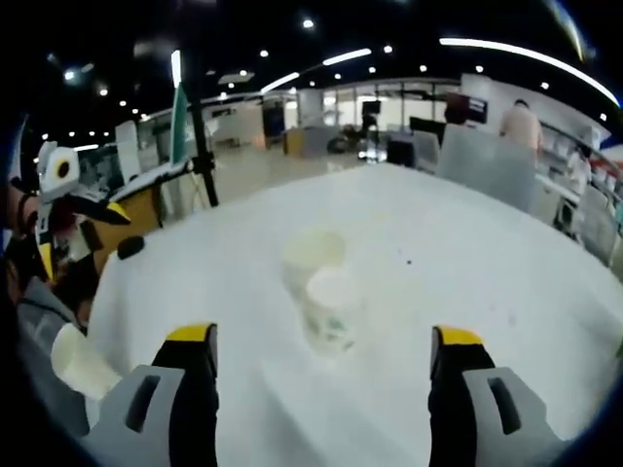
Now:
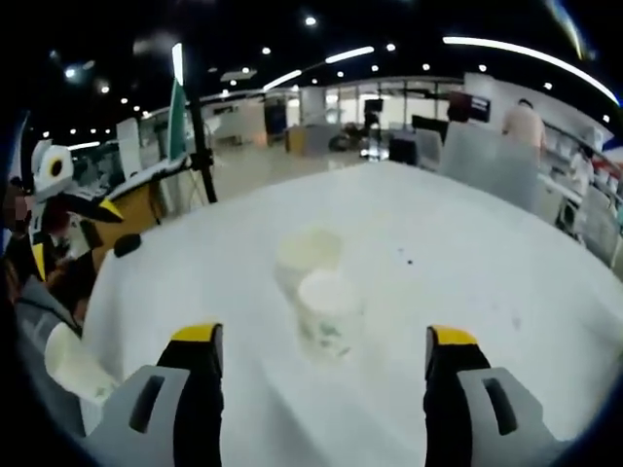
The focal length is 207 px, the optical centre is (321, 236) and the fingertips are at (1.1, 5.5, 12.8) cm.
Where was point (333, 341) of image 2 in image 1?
[339, 336]
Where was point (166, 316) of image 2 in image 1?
[170, 316]
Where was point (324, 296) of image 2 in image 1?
[331, 292]
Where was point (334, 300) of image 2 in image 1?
[341, 297]
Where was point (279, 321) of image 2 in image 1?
[285, 318]
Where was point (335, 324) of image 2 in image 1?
[341, 319]
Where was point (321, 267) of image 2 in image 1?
[327, 265]
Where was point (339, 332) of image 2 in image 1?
[345, 326]
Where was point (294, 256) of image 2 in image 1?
[299, 256]
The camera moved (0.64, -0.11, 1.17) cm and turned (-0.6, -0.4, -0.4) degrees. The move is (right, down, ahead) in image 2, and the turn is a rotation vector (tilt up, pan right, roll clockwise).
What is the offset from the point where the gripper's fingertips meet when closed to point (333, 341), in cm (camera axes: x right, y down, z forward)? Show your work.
Same point in image 1: (339, 336)
Lens distortion: small
With the camera's turn undone = (339, 336) rotated by (0.6, 0.4, 0.4) degrees = (340, 334)
Parallax in x = 340 - 333 = 7 px, too small to triangulate
Depth ~ 15.1 cm
Right of the camera ~ 1.0 cm
Down from the camera ~ 8.5 cm
From the fingertips = (right, down, depth) - fingertips = (1.0, 8.5, 15.1) - (1.1, 5.5, 12.8) = (-0.1, 3.0, 2.3) cm
Is that point where the fingertips would close? no
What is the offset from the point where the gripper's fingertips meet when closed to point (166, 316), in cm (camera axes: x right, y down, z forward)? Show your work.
Same point in image 1: (170, 316)
Lens distortion: too large to triangulate
Depth ~ 21.1 cm
Right of the camera ~ -21.4 cm
Down from the camera ~ 11.1 cm
From the fingertips = (right, down, depth) - fingertips = (-21.4, 11.1, 21.1) - (1.1, 5.5, 12.8) = (-22.5, 5.6, 8.3) cm
Is that point where the fingertips would close? no
